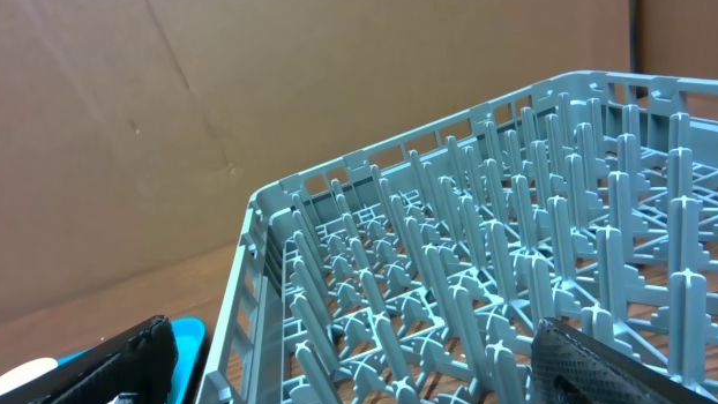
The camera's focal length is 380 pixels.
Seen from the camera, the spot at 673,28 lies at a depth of sixty centimetres.
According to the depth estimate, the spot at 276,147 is fifty-nine centimetres from the camera.
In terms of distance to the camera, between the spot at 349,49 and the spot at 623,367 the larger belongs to the spot at 349,49.
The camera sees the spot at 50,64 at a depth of forty-nine centimetres.
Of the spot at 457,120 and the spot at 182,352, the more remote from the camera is the spot at 457,120.
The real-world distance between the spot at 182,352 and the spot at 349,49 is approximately forty-five centimetres.
